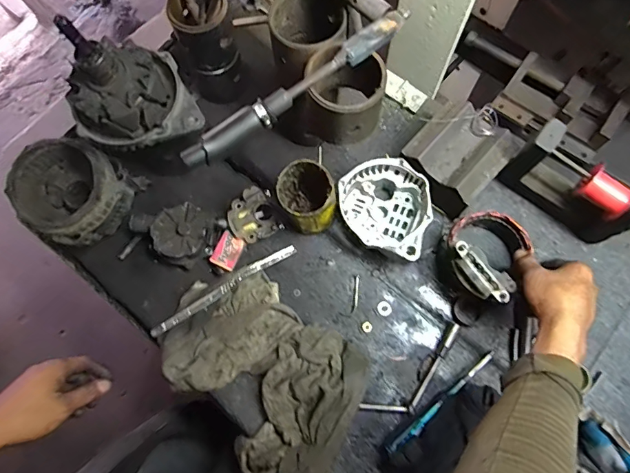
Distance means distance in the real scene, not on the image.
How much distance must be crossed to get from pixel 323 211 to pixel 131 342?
46.26 inches

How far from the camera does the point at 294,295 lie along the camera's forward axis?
0.634 meters

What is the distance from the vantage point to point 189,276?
64.8 centimetres

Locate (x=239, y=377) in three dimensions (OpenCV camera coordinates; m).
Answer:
(-0.107, 0.200, 0.606)

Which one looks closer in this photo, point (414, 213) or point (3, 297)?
point (414, 213)

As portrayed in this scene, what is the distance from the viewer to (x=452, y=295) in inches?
24.43

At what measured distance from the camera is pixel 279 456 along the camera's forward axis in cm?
54.9

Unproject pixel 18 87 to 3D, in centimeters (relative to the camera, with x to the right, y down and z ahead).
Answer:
(-145.8, -73.3, 211.1)

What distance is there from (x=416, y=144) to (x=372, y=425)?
0.391m

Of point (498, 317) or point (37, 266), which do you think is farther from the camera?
point (37, 266)

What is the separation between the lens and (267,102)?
44.1cm

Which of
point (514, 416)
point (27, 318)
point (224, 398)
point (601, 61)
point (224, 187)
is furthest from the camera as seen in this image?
point (27, 318)

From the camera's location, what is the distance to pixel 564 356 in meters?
0.409

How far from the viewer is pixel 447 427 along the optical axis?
1.706 feet

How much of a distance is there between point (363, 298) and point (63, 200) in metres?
0.479

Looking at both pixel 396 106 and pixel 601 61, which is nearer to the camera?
pixel 396 106

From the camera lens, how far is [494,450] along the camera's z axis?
1.166 ft

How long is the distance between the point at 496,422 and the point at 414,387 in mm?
213

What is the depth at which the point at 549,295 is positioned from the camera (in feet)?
1.525

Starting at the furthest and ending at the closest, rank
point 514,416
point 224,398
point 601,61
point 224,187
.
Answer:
point 601,61
point 224,187
point 224,398
point 514,416

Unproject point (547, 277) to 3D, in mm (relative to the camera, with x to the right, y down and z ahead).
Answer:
(263, 46, 484)

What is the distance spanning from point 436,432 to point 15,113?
2359mm

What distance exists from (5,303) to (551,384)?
1715 millimetres
